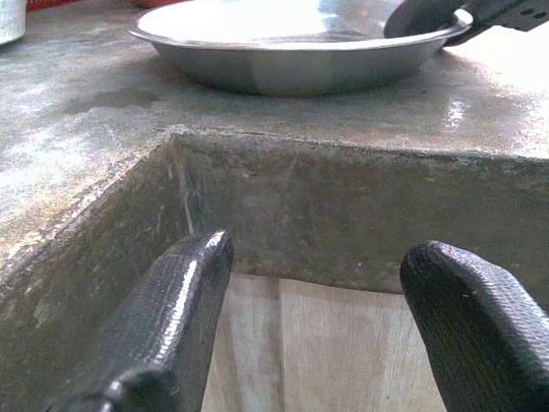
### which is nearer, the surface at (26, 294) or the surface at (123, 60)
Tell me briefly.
Should be the surface at (26, 294).

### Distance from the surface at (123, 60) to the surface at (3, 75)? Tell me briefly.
Roughly 7.0 cm.

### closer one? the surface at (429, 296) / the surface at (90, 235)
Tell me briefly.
Looks like the surface at (429, 296).

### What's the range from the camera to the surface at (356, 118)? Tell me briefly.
Close to 17.4 cm.

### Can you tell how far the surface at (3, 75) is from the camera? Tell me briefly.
Roughly 25.9 cm.

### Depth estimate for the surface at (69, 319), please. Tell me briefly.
Approximately 11.9 cm.

